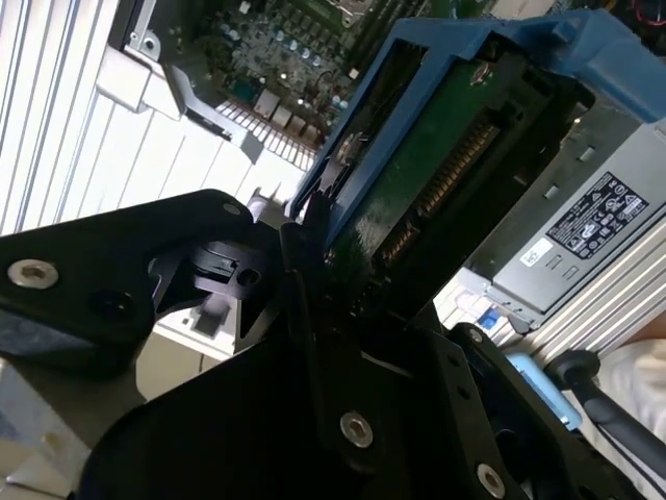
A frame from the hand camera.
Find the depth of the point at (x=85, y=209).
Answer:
Measured from the camera, the point at (x=85, y=209) is 52.1 centimeters away.
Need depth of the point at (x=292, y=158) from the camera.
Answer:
The point at (x=292, y=158) appears at a camera distance of 33.3 centimeters.
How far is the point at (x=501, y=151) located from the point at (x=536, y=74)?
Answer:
Between the point at (x=501, y=151) and the point at (x=536, y=74), the distance is 1.7 centimeters.
